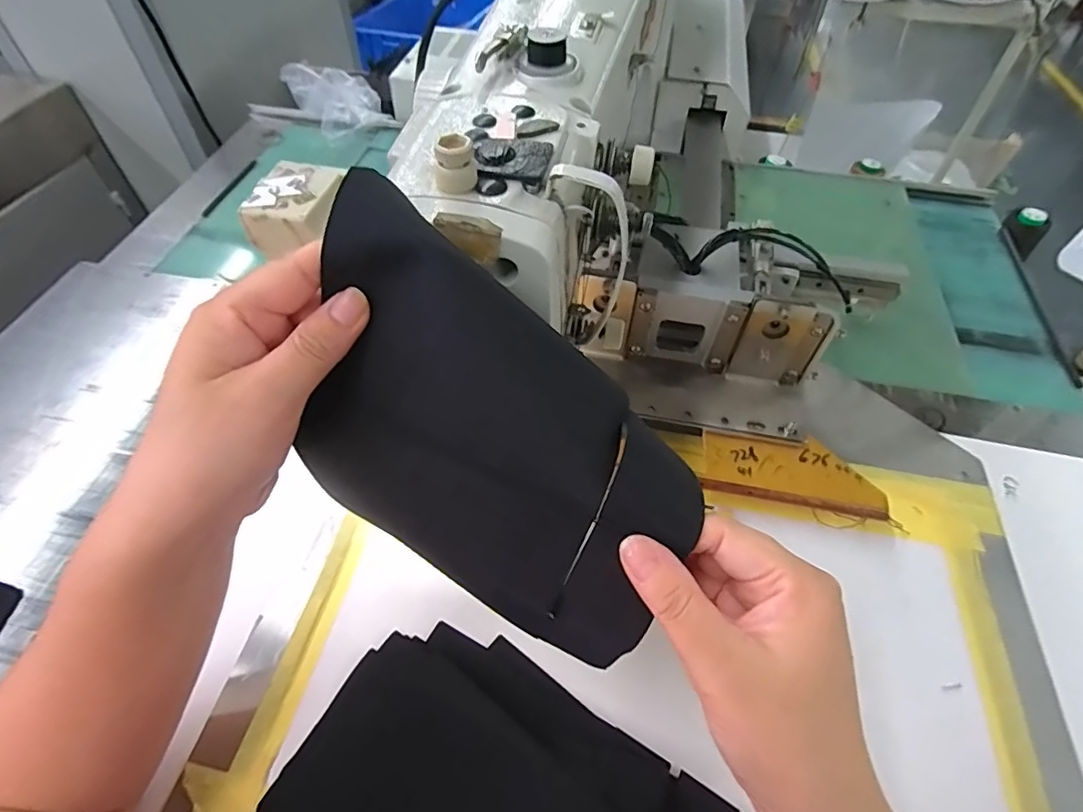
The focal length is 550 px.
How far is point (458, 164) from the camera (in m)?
0.239
